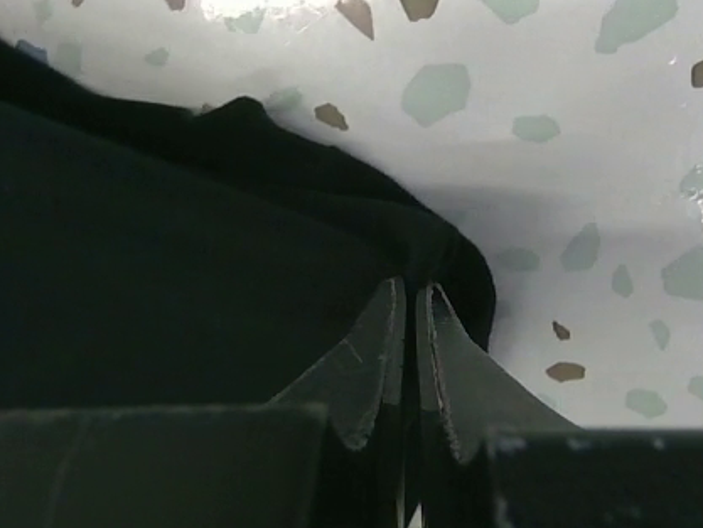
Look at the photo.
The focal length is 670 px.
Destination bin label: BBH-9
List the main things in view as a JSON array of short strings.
["black cloth", "speckled white surface", "dark gripper fingers"]

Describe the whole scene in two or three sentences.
A dark gripper reaches in from the bottom of the view, with its two fingertips over a piece of black fabric. The fabric covers much of the left side and lies on a glossy white surface patterned with green and brown flecks. Light reflects off the surface near the top and at the right edge.

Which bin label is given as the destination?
The destination bin label is BBH-9.

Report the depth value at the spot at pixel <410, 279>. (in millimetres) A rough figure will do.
Around 173 millimeters.

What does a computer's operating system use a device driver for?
It uses a device driver to communicate with and control a piece of hardware.

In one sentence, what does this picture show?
It shows a two-fingered gripper at the edge of a black cloth lying on a white surface with a terrazzo-like pattern.

